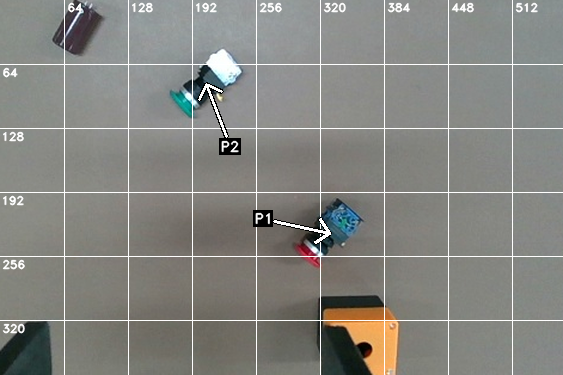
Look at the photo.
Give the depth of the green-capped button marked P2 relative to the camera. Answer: 49.8 cm
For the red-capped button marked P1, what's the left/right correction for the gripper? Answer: 13.8 cm to the right
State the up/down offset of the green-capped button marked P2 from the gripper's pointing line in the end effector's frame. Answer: 10.9 cm up
